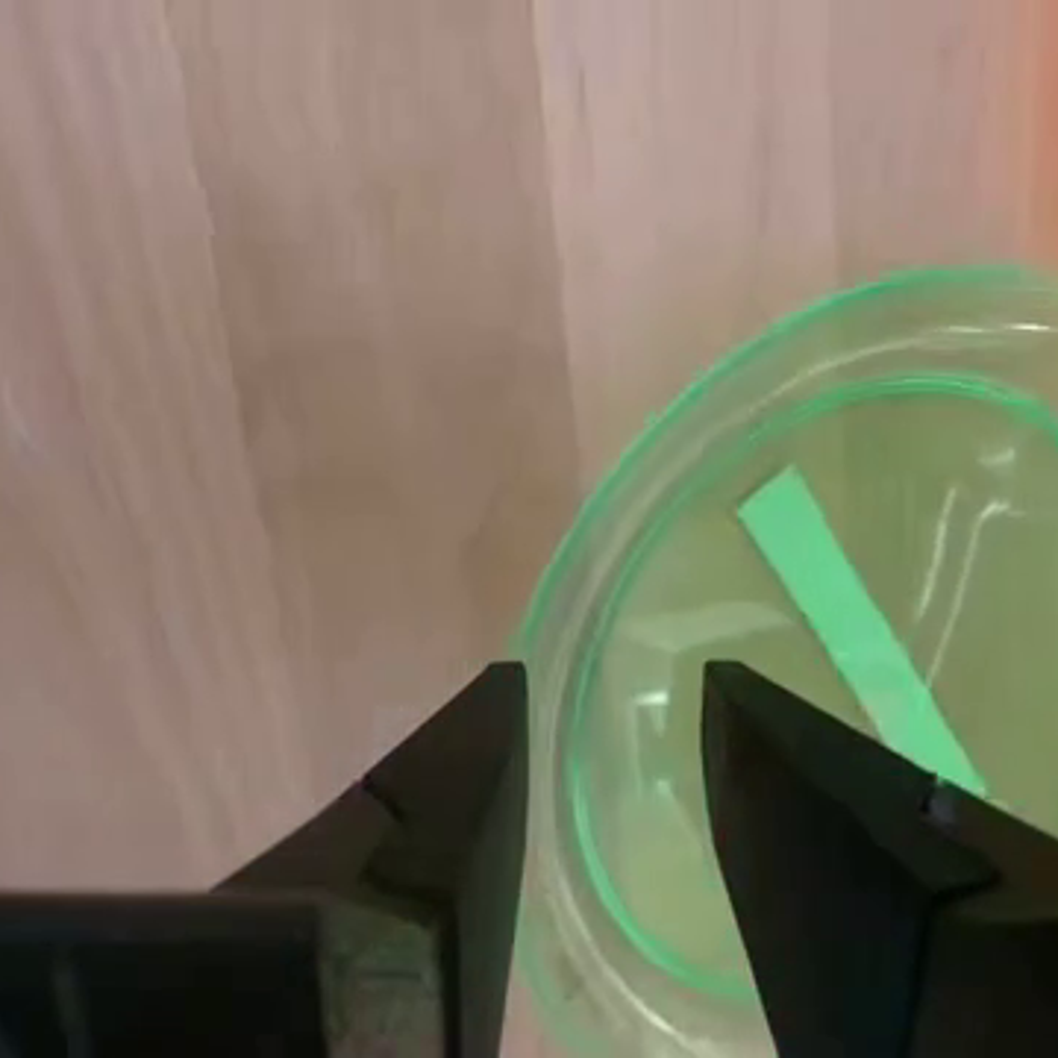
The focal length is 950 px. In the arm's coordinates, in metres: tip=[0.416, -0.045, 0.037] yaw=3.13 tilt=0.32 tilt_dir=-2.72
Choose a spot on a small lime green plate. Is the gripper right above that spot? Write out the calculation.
Small lime green plate: at (956, 677)
Where the gripper would land: (509, 600)
Error right in the image ~ 0.091 m
Error up in the image ~ -0.024 m
Image right, in the arm's axes = (cos(yaw), sin(yaw)) = (cos(3.13), sin(3.13)) = (-1.000, 0.012)
Image up, in the arm's axes = (-sin(yaw), cos(yaw)) = (-0.012, -1.000)
Move = error right * image right + error up * image up = 0.091 * (-1.000, 0.012) + (-0.024) * (-0.012, -1.000) = (-0.091, 0.025) m
Goal = tip + move = (0.416, -0.045) + (-0.091, 0.025) = (0.325, -0.020) m
Distance to move = sqrt((-0.091)**2 + 0.025**2) = 0.094 m
Lined up (within 0.02 m)? 0.094 >= 0.02, so no
